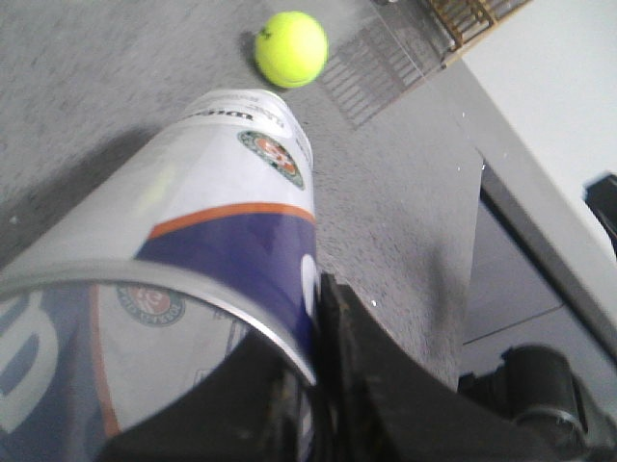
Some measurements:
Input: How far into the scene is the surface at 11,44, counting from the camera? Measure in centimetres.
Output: Roughly 25.3 centimetres
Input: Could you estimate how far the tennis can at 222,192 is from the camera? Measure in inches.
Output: Roughly 4.5 inches
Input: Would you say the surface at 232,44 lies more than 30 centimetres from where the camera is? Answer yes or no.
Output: Yes
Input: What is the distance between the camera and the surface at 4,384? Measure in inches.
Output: Roughly 4.5 inches
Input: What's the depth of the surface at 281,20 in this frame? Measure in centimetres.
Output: Roughly 40.1 centimetres
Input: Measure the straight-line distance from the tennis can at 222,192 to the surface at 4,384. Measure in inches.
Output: Roughly 2.7 inches
